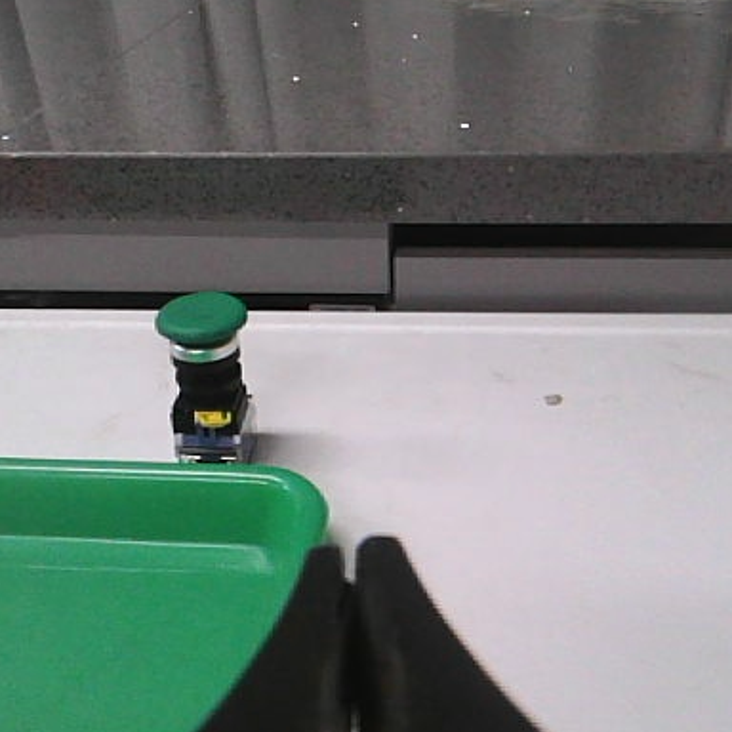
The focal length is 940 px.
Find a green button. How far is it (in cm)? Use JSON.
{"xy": [195, 321], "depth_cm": 38.7}
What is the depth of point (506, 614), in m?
0.344
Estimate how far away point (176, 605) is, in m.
0.354
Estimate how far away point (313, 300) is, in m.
0.566
